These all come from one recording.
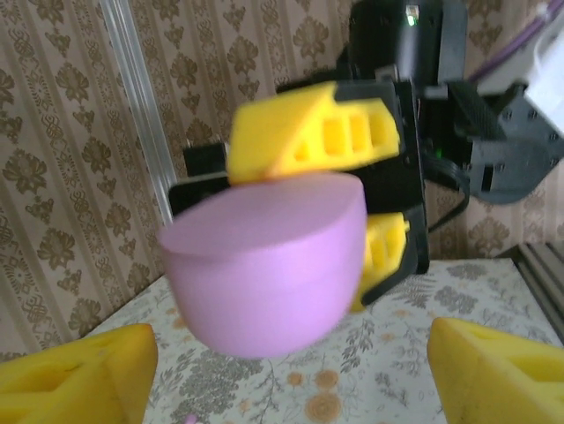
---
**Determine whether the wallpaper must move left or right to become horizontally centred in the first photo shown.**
right

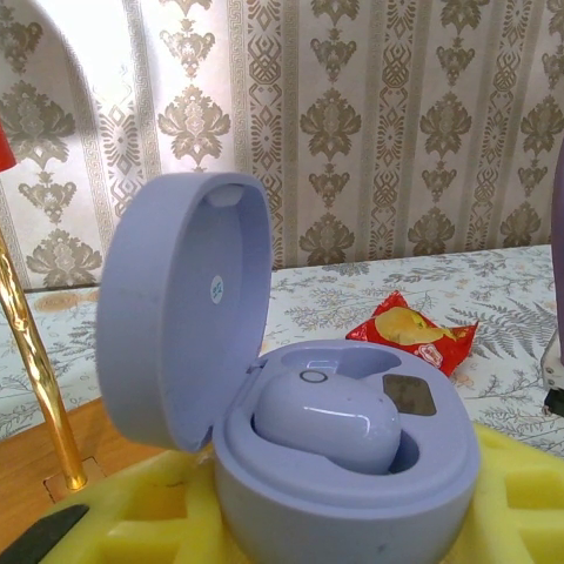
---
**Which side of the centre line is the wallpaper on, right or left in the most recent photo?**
right

